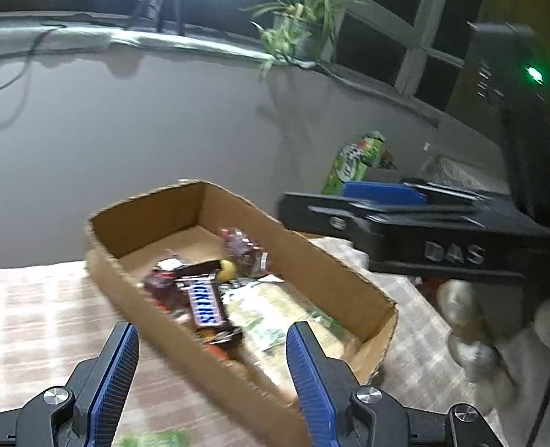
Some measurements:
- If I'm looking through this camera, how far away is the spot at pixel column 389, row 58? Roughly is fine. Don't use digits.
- One hundred eighty-seven centimetres
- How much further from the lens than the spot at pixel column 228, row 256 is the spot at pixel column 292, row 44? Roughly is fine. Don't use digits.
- Twenty-four centimetres
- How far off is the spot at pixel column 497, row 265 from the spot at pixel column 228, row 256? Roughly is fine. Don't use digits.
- Thirty-one centimetres
